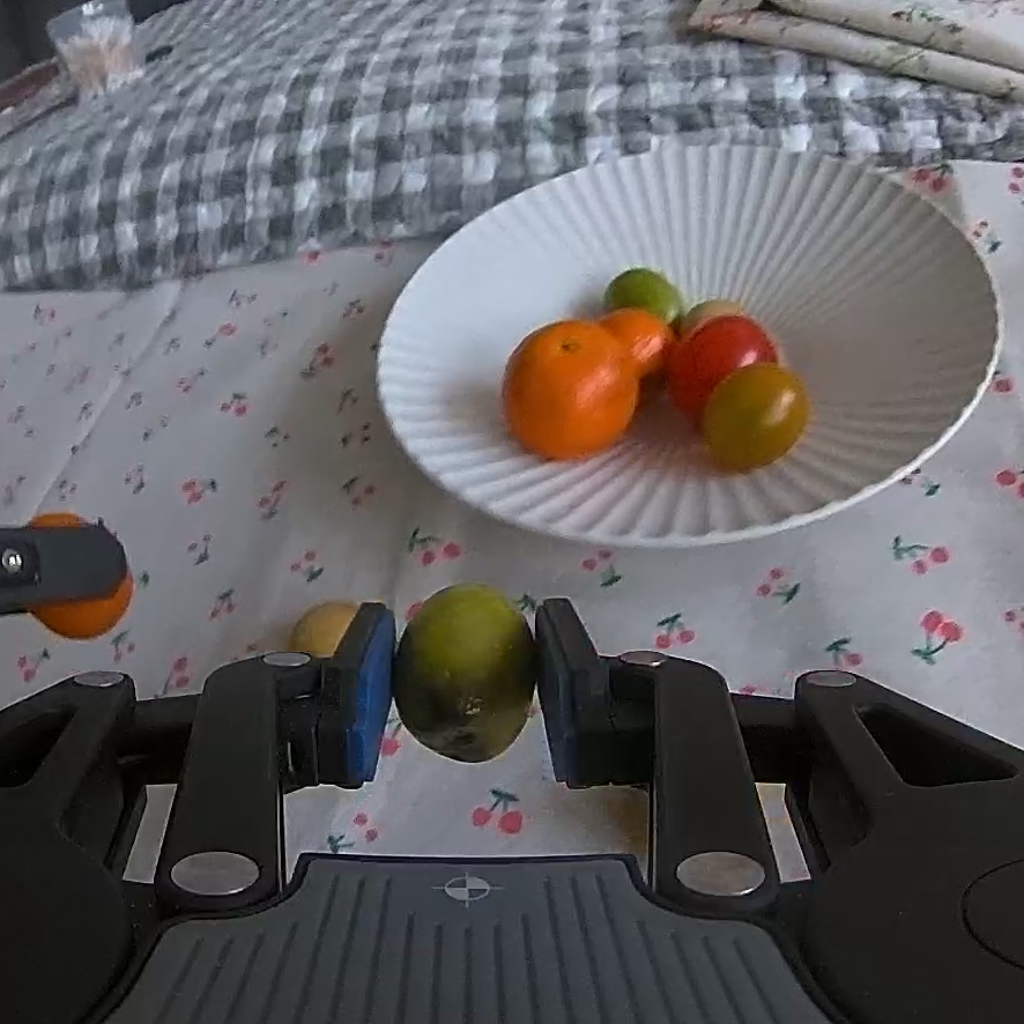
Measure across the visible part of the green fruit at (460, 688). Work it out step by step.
Actual size ≈ 2.7 cm
Edge pixels: (444, 755), (486, 586)
Size in the image = √((486 - 444)² + (755 - 586)²) = 174 px
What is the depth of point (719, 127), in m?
0.38
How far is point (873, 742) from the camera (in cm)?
7.2
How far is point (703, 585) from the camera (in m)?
0.25
